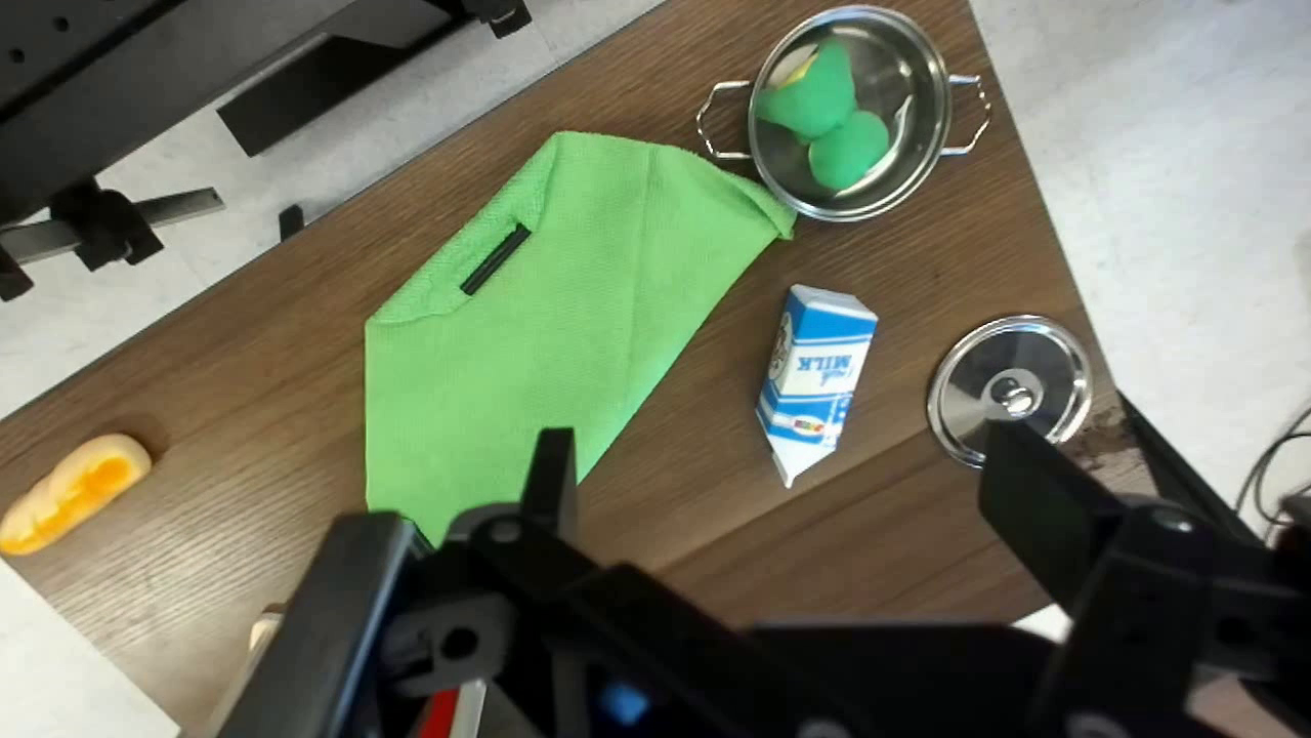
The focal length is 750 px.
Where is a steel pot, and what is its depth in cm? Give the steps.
Pixel: (898, 68)
Edges: (761, 177), (937, 50)
Size in pixels = √((937 - 761)² + (177 - 50)²) = 217 px
Actual size ≈ 10.3 cm
Distance = focal length · actual size / size in pixels = 750 · 10.3 / 217 = 35.6 cm
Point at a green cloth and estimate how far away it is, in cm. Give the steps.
Pixel: (525, 357)
Edges: (446, 244), (636, 407)
Size in pixels = √((636 - 446)² + (407 - 244)²) = 250 px
Actual size ≈ 13.6 cm
Distance = focal length · actual size / size in pixels = 750 · 13.6 / 250 = 40.8 cm
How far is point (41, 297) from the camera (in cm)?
107.3
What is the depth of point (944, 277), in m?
0.422
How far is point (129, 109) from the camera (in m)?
0.351
